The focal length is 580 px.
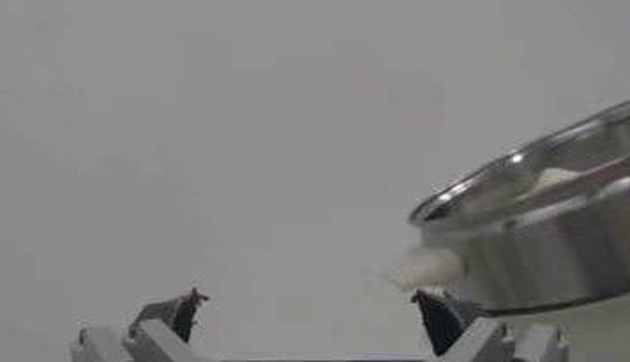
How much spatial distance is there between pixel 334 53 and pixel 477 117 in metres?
0.21

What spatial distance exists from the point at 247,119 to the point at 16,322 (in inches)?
14.43

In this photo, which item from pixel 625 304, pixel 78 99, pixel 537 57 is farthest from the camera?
pixel 537 57

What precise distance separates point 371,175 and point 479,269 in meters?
0.36

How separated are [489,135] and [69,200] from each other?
54.3cm

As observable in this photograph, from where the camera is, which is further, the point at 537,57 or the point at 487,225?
the point at 537,57

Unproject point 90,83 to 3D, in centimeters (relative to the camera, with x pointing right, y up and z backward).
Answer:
(-27.2, 11.8, -68.5)

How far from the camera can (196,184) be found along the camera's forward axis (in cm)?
70.9

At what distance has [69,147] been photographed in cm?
67.9

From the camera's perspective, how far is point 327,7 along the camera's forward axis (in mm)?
750

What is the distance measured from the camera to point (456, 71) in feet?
2.56

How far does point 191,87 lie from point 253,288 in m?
0.26

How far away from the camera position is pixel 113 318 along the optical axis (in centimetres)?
68.7

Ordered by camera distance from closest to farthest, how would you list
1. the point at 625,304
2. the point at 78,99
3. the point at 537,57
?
the point at 625,304 → the point at 78,99 → the point at 537,57

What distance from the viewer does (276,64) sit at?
0.73m

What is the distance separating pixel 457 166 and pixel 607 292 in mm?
440

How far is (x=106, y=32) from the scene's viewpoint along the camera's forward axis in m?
0.69

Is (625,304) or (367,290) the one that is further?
(367,290)

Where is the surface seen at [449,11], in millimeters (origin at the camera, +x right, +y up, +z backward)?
(178, 226, -784)

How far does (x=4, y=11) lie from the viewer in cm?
66.3

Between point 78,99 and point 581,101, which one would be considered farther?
point 581,101

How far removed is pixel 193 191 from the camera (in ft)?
2.32

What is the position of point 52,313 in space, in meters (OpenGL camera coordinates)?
(-0.313, -0.157, -0.672)
